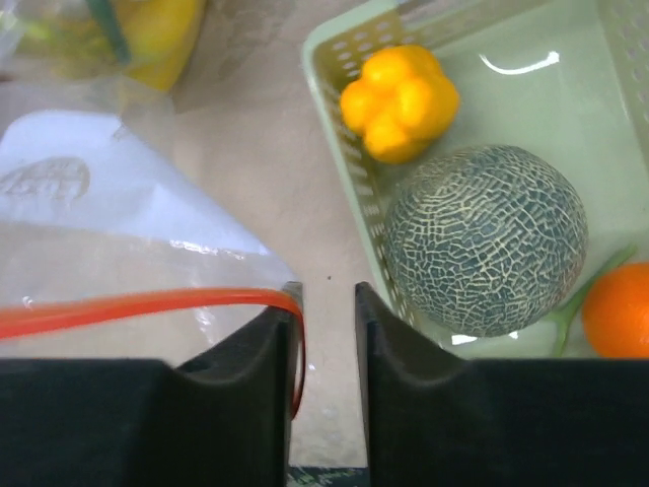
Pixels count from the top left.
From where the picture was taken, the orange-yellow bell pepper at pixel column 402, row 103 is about twenty-four centimetres away.
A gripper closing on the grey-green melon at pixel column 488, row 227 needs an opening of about eleven centimetres.
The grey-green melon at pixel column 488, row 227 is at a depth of twenty centimetres.
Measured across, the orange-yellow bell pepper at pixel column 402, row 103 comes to seven centimetres.
